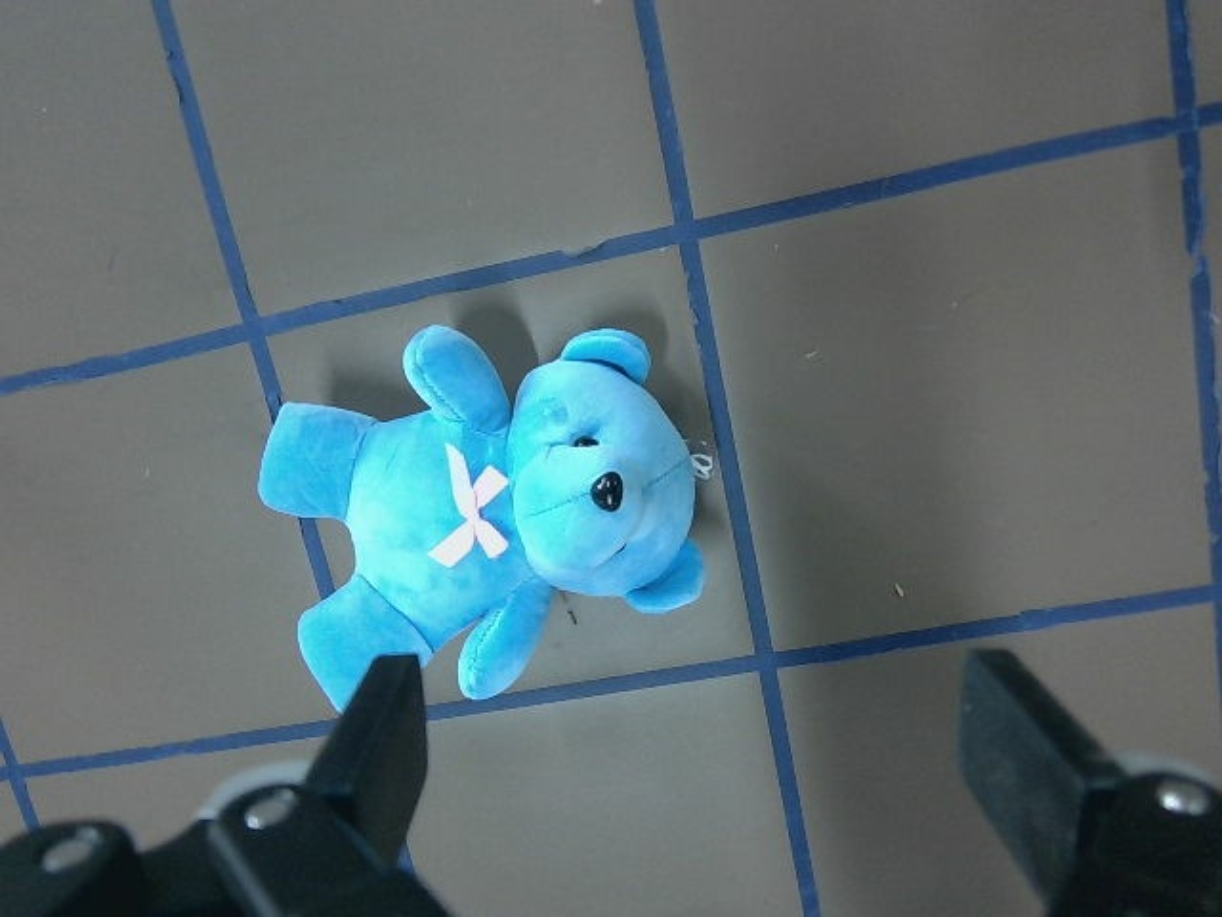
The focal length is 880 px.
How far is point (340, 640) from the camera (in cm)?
42.8
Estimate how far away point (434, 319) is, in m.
0.47
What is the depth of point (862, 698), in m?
0.47
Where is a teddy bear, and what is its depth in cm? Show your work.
Pixel: (482, 507)
Opposite edges: (410, 338), (533, 649)
Size in pixels = sqrt((533 - 410)^2 + (649 - 338)^2) = 334 px
Actual size: about 16.1 cm
Distance from the camera = focal length * actual size / size in pixels = 880 * 16.1 / 334 = 42.4 cm
